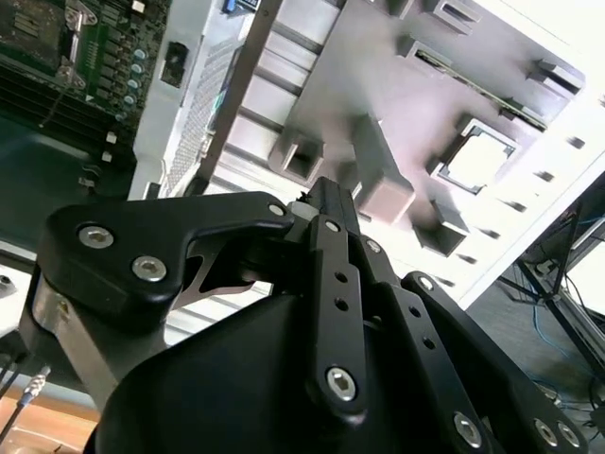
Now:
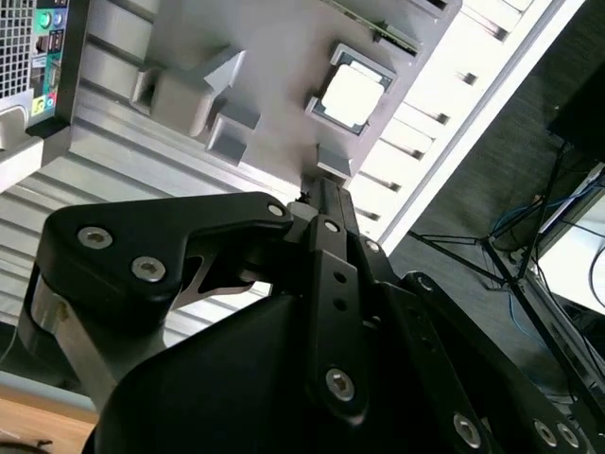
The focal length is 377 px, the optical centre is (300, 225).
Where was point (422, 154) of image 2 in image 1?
[524, 208]
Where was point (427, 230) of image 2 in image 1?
hidden
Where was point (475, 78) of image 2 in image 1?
[582, 142]
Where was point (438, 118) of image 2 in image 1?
[544, 177]
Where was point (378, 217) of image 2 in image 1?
[474, 261]
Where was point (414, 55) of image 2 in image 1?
[542, 131]
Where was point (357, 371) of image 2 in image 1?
on the gripper
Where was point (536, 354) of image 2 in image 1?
[557, 361]
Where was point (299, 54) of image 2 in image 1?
[429, 124]
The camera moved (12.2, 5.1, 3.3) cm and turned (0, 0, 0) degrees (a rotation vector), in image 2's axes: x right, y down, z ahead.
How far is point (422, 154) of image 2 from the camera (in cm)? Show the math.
Match in image 1: (524, 208)
Lens distortion: small
Without the rotation = (524, 208) rotated by (0, 0, 0) degrees = (524, 208)
Disparity in x = 524 - 422 = 102 px
Pixels from centre = 524 - 300 = 224 px
Depth = (focal length * move right - pixels from centre * move ahead) / disparity = (377 * 12.2 - 224 * 3.3) / 102 = (4599.4 - 739.2) / 102 = 3860.2 / 102 = 37.8 cm
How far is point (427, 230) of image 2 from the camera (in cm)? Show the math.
Match in image 1: hidden, so can't triangulate
Depth by eye ≈ 139.5 cm
